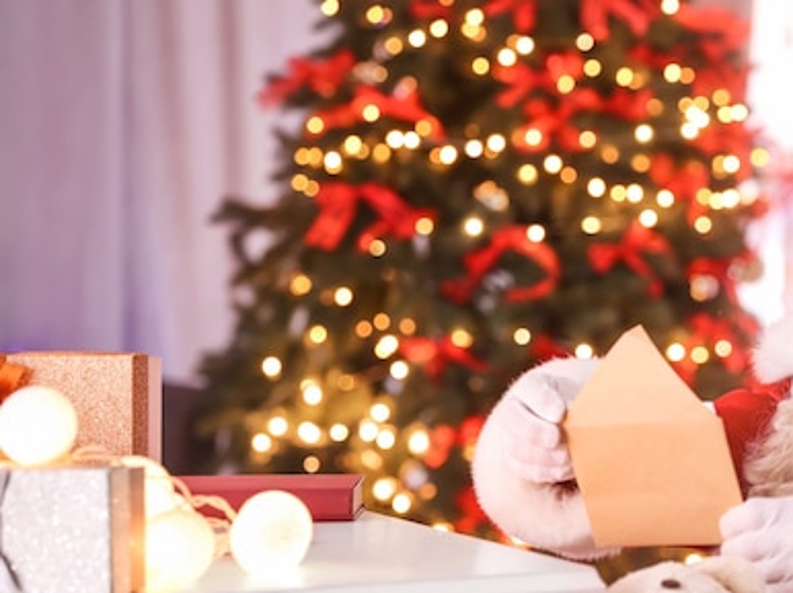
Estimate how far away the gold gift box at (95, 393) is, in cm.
307.6
